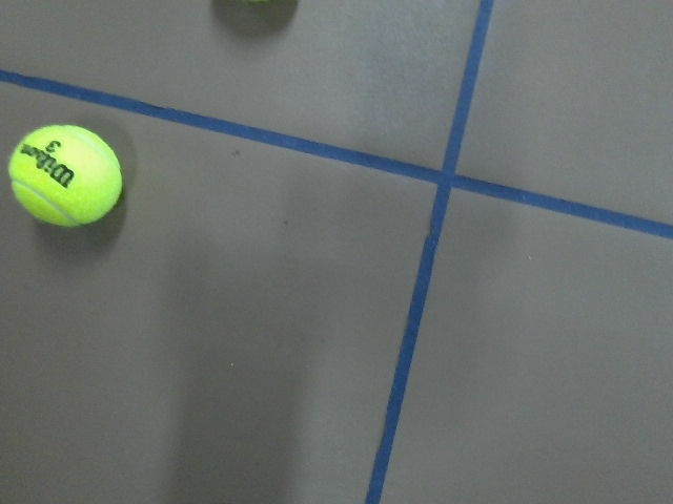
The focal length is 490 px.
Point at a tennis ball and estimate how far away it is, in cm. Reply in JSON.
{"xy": [64, 170], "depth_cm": 31.0}
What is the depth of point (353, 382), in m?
0.358
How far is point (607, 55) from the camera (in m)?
0.369
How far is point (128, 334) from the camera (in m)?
0.364
